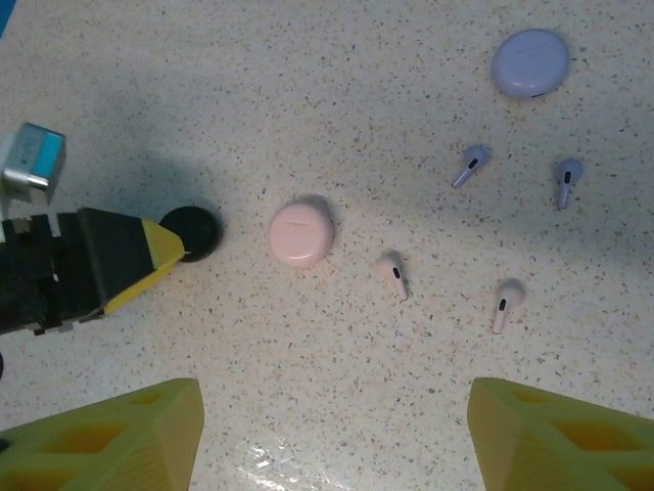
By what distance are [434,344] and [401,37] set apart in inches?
9.54

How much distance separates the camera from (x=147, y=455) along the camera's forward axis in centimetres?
6.9

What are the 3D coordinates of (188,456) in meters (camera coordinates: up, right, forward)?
(-0.045, -0.031, 0.087)

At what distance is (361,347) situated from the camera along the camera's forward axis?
0.28m

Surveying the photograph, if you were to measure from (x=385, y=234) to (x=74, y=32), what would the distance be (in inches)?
16.36

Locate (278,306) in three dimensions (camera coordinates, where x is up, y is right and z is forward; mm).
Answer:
(-43, -38, 305)

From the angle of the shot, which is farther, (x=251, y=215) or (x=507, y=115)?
(x=251, y=215)

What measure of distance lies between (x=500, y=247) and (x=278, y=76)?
0.23 meters

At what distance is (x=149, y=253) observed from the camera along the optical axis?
0.853ft

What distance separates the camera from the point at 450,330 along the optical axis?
269mm

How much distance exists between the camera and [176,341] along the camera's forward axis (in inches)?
12.71

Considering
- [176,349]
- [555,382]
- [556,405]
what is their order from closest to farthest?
1. [556,405]
2. [555,382]
3. [176,349]

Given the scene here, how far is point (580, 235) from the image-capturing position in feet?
0.85

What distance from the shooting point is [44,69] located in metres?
0.43

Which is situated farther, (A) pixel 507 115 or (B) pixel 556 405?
(A) pixel 507 115

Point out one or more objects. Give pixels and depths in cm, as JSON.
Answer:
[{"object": "shut pink case", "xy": [300, 233], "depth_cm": 29.0}]

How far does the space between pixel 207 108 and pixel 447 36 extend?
0.696ft

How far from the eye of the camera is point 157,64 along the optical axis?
0.39 metres
